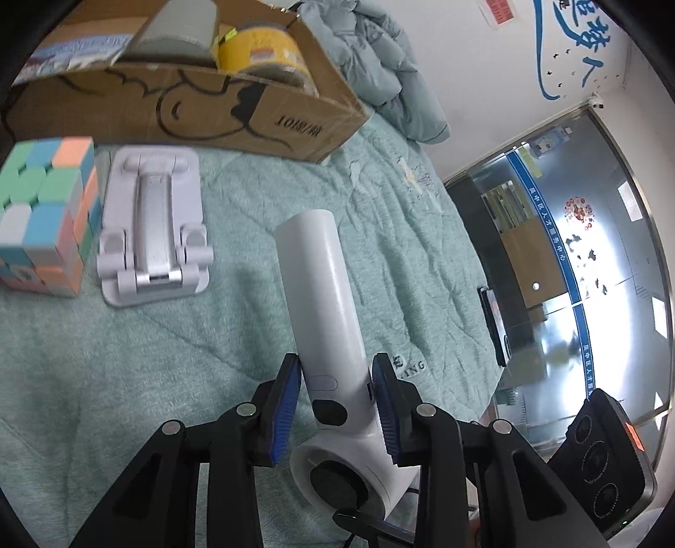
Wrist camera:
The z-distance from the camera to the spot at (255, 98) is 14.1 cm.
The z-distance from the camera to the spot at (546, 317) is 187.1 cm.
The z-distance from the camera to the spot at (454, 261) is 42.0 cm.
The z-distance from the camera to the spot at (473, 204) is 226.5 cm.
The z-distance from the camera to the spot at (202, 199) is 16.0 cm.
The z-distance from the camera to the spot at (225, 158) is 18.3 cm.
